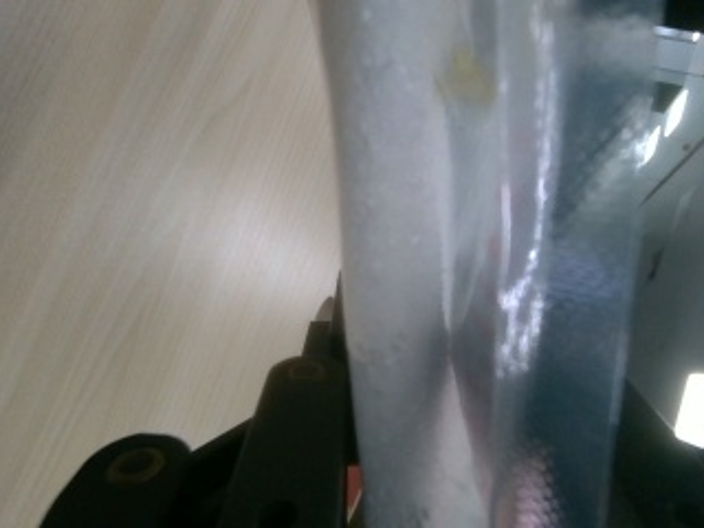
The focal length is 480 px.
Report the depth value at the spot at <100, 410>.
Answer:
236 mm
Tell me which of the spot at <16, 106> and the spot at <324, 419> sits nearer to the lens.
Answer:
the spot at <324, 419>
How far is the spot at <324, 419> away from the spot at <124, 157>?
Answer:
180 mm
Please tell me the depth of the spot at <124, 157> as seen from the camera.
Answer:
204 mm
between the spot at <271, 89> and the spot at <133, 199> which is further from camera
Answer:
the spot at <271, 89>
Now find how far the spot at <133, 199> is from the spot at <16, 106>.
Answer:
62 mm
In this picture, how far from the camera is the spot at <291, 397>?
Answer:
68 mm
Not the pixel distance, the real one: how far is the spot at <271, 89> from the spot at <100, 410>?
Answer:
198 mm
